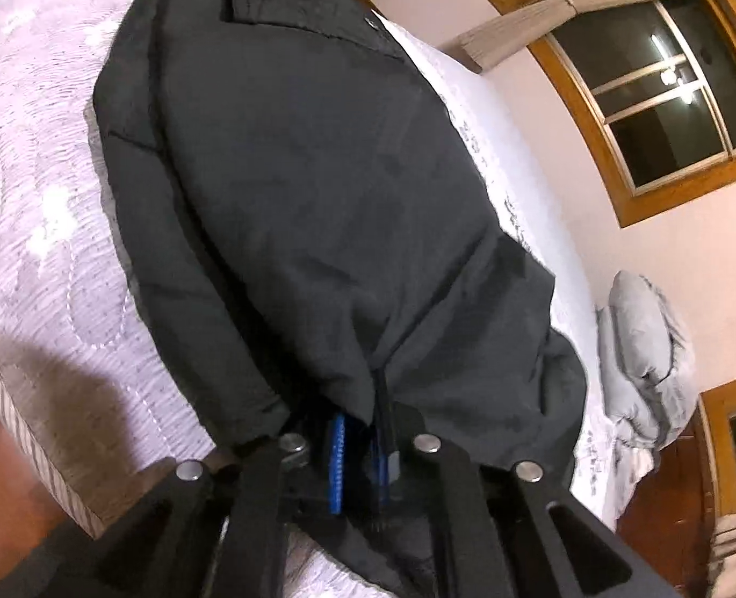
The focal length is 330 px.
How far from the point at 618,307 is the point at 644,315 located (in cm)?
15.2

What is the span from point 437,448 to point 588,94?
7.373 feet

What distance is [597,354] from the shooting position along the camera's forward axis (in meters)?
1.05

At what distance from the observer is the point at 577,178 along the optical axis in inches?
63.70

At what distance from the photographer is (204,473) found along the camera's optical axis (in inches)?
2.41

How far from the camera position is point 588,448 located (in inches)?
21.51

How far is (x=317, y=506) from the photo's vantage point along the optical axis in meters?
0.06

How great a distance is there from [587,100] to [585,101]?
3.2 cm

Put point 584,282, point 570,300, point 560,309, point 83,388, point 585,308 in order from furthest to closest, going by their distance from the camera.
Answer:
point 584,282 > point 585,308 > point 570,300 > point 560,309 > point 83,388

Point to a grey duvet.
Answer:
(643,345)

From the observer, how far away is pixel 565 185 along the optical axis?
5.488 ft

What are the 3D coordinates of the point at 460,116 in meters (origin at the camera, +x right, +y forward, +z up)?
(0.133, 0.407, 0.261)

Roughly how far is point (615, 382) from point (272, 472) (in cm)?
131.0

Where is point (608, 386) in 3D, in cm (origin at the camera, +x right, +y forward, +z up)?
(89.4, 95.2, -32.1)

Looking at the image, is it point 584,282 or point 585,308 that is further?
point 584,282

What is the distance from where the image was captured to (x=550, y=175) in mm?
1696

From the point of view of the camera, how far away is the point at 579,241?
5.817ft

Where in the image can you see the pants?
[305, 189]

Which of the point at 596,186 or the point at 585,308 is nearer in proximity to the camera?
the point at 585,308
